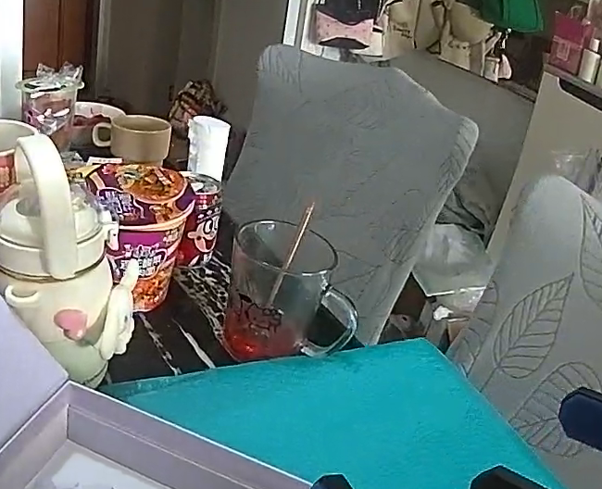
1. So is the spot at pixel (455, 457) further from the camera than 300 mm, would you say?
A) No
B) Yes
B) Yes
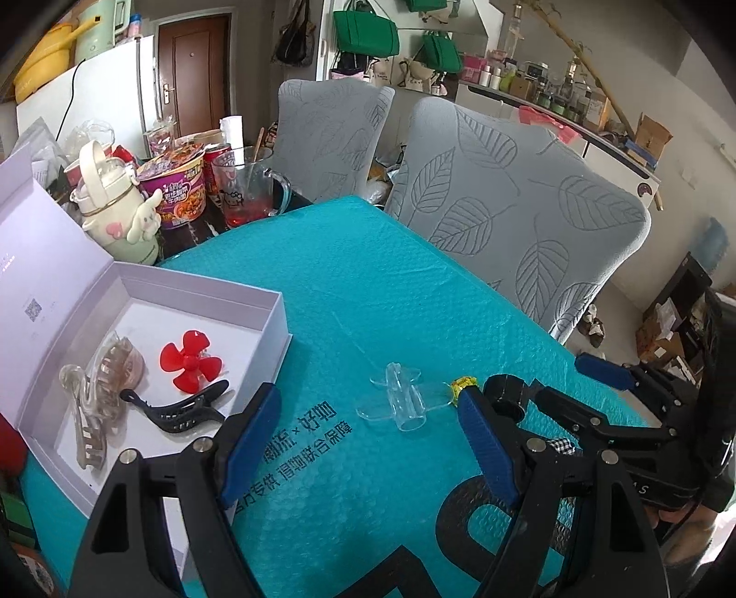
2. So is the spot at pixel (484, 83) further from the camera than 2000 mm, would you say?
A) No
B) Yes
A) No
